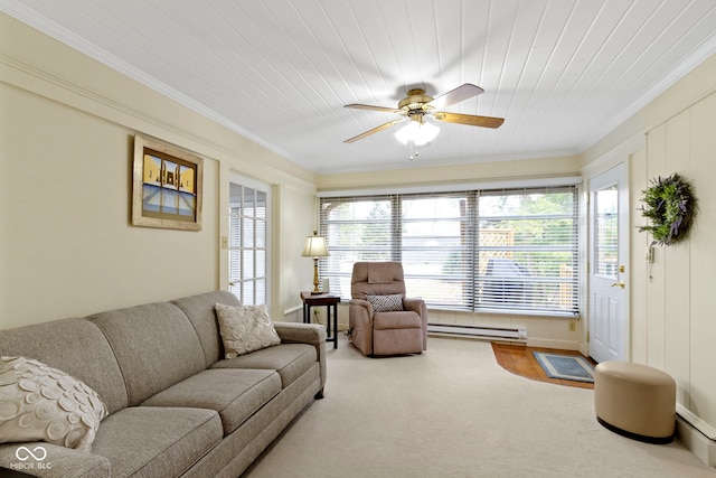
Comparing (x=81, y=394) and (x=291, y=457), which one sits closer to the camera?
(x=81, y=394)

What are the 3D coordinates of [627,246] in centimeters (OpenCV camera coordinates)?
(240, 7, 300)

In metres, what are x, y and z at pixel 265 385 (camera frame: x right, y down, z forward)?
(-0.56, 0.89, 2.03)

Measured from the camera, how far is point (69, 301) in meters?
1.90

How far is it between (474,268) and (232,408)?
368cm

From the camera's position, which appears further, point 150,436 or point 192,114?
point 192,114

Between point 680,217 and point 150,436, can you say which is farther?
point 680,217

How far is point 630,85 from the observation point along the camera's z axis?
249cm

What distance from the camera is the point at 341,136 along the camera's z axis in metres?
3.60

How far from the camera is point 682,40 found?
193cm

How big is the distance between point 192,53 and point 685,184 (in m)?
3.28

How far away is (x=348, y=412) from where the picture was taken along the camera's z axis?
2.60 meters

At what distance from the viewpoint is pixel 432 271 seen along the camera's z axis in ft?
15.8

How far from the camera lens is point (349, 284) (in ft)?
17.0

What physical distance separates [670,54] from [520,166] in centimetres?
233

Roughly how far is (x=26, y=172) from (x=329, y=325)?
347 centimetres

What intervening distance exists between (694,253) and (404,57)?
2.24 m

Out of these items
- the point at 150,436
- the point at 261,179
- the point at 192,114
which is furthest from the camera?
the point at 261,179

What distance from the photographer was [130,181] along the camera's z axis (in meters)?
2.26

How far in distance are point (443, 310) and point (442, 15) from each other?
374 centimetres

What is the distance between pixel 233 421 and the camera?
1722 millimetres

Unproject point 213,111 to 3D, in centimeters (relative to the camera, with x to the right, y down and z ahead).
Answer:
(-126, -111, 293)

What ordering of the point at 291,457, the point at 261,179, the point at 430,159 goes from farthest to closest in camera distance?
the point at 430,159 → the point at 261,179 → the point at 291,457
